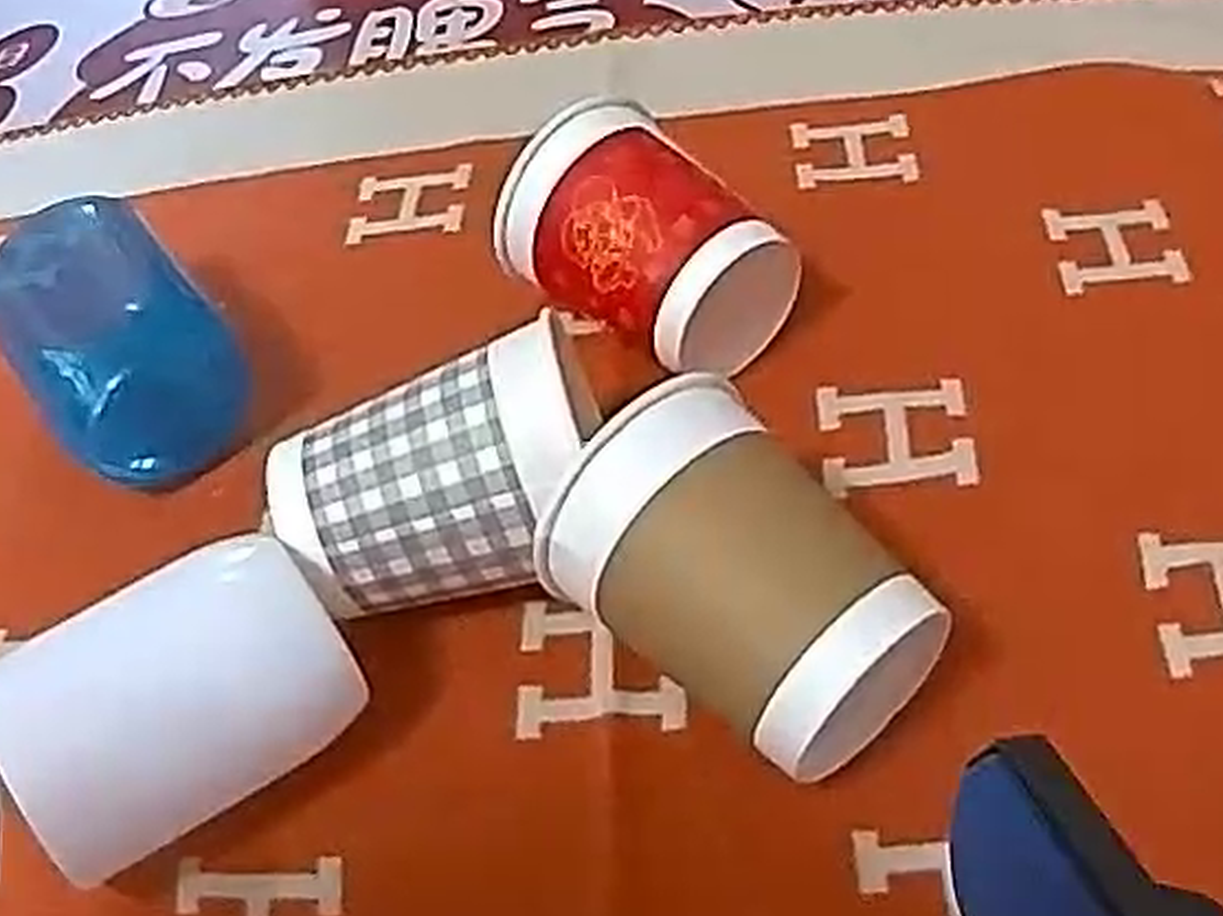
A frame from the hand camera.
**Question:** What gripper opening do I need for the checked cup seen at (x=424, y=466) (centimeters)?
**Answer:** 8.4cm

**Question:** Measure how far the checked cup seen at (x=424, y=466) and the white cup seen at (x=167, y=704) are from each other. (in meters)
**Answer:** 0.089m

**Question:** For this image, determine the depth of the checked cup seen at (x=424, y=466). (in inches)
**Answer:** 13.7in

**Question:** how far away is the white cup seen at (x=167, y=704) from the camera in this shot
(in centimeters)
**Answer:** 32.4cm

